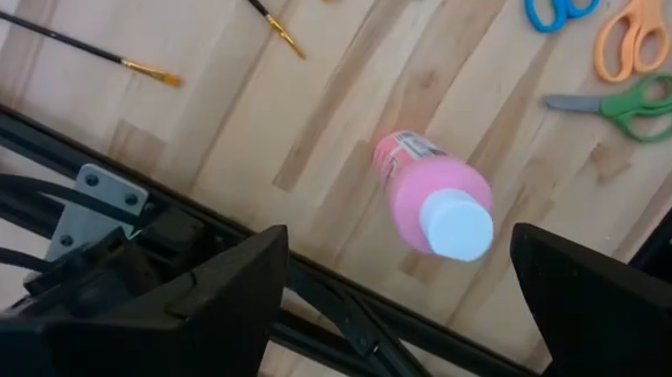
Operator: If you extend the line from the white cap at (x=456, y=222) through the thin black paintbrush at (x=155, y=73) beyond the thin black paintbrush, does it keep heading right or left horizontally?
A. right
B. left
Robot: B
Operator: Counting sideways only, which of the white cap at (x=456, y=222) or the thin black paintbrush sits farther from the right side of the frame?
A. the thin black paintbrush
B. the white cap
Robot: A
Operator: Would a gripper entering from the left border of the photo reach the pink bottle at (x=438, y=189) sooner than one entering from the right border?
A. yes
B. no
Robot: B
